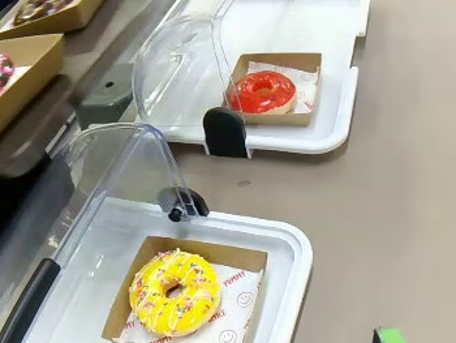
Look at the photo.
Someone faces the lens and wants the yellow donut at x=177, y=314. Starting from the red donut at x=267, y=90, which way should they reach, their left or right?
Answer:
right
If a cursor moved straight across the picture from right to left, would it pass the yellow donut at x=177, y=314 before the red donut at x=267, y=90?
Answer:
no
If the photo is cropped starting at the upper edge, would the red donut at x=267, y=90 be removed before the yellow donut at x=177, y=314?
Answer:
yes
